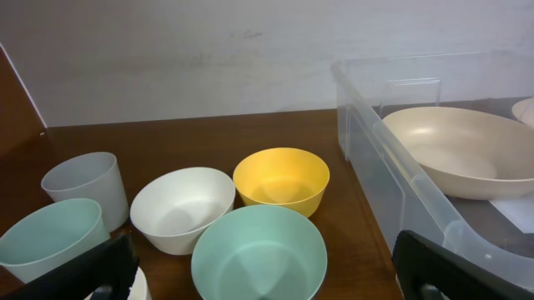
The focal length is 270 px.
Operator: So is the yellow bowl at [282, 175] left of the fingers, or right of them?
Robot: right
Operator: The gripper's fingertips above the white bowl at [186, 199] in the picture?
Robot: no
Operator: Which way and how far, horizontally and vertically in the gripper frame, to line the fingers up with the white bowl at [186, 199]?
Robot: left 110 millimeters, down 148 millimeters
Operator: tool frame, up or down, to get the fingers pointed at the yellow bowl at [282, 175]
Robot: down
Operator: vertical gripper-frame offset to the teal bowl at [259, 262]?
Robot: down 155 millimeters
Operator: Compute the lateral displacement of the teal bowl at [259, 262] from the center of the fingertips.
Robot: left 9 millimeters
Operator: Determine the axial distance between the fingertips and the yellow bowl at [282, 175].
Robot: about 270 millimeters
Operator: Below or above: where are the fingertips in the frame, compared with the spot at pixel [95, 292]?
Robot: above
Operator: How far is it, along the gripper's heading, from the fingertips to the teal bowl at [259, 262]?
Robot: about 130 millimeters
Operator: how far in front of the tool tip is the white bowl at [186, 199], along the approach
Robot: about 228 millimeters
